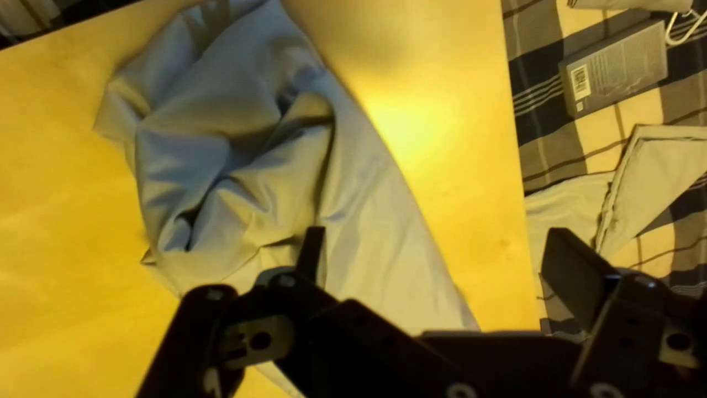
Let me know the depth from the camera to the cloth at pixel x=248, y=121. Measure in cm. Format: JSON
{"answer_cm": 26.1}

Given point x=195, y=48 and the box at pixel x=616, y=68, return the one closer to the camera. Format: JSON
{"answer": "point x=195, y=48"}

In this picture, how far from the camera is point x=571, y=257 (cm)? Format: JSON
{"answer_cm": 13.9}

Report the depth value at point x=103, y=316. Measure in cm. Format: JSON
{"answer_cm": 34.1}

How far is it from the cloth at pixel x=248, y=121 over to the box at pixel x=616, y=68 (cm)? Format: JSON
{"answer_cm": 71.2}

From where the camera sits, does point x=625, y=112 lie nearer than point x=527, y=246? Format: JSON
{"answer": false}

